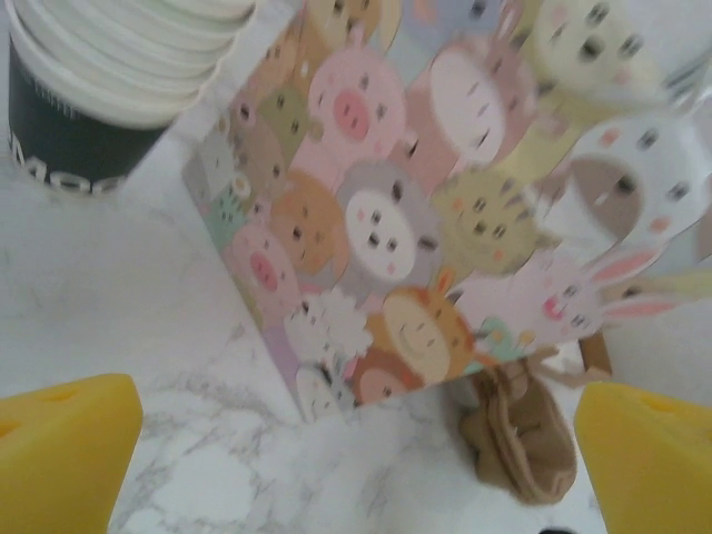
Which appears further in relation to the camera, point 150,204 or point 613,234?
point 150,204

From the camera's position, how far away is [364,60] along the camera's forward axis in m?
0.211

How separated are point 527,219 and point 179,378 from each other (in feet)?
0.717

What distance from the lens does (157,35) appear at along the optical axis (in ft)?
0.546

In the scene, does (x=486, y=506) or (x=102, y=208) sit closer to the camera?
(x=102, y=208)

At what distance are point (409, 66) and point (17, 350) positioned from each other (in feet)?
0.787

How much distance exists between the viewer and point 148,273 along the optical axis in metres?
0.282

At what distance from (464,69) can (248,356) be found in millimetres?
226

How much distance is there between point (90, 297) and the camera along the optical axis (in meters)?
0.253

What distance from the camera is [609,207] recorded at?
0.546ft

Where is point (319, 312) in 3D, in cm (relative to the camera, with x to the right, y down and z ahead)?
(-2.2, 3.0, 27.5)

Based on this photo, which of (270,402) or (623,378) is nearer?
(270,402)

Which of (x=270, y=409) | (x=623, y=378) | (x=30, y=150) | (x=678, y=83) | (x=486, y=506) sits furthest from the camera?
(x=623, y=378)

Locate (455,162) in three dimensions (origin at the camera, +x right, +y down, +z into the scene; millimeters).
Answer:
(46, -46, 196)

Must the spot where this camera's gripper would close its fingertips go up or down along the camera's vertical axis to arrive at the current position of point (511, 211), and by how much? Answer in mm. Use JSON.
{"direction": "up", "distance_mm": 53}

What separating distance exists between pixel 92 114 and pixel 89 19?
0.163 feet

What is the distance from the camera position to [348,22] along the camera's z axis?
0.210 metres

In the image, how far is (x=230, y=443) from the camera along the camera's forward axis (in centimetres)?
27.2

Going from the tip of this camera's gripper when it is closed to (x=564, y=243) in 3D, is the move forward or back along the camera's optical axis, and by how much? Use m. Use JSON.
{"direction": "forward", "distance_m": 0.084}

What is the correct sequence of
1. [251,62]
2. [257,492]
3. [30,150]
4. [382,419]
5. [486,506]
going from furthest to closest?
1. [251,62]
2. [486,506]
3. [382,419]
4. [257,492]
5. [30,150]

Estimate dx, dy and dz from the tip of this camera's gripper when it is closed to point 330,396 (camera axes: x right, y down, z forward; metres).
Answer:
(-0.017, 0.058, 0.196)

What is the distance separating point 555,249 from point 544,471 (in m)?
0.301

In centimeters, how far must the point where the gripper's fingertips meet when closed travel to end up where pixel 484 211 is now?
12.7

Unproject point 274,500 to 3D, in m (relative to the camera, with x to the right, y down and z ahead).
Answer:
(-0.051, 0.149, 0.275)

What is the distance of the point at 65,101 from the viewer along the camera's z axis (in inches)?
7.61

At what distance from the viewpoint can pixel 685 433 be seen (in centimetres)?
6.8

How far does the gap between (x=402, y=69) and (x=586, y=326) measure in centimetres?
14.0
